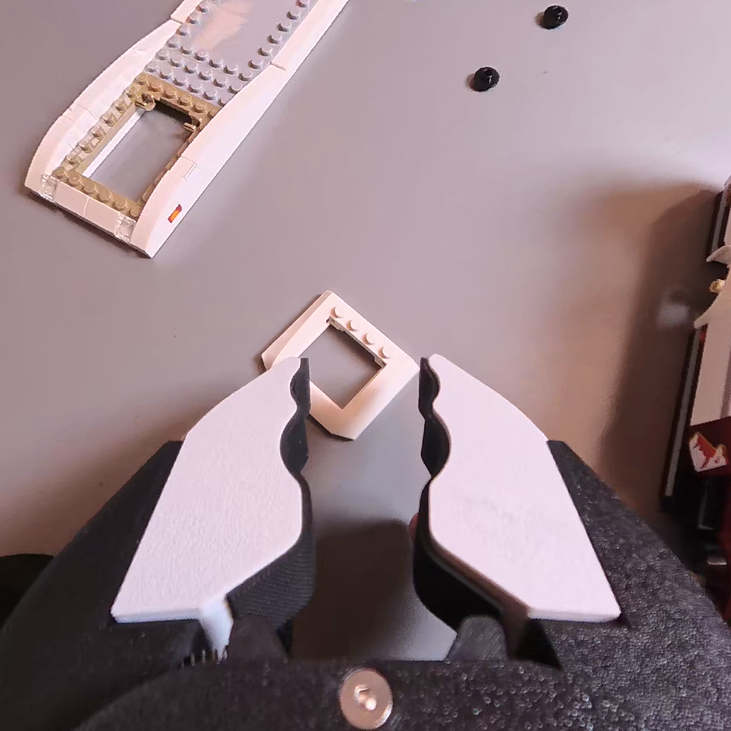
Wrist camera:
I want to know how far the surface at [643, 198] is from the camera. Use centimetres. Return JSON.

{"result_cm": 18.8}

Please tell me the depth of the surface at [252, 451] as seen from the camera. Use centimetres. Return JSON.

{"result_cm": 9.0}

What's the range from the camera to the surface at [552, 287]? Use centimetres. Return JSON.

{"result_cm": 17.7}

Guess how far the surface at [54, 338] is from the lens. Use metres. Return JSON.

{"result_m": 0.175}

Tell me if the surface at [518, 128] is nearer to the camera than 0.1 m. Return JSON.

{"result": false}

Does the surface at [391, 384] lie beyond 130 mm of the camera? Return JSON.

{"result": true}

